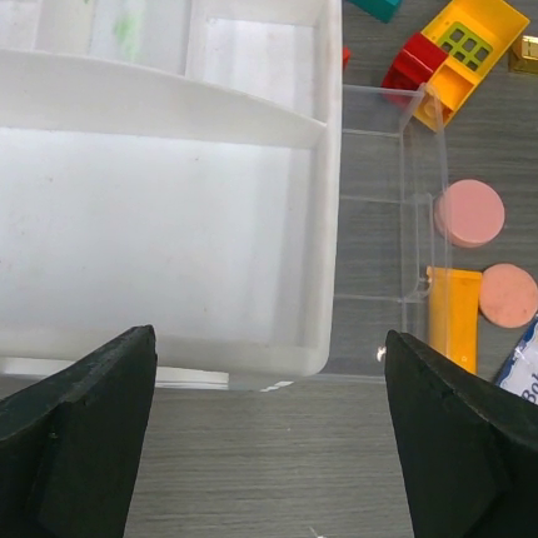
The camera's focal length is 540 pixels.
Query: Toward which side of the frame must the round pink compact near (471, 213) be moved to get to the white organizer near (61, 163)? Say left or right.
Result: left
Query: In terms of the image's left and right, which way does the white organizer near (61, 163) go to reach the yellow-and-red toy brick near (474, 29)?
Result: right
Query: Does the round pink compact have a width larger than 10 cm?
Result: no
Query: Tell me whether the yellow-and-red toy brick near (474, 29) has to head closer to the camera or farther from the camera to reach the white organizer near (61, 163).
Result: closer
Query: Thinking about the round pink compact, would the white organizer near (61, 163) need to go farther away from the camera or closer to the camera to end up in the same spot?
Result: farther
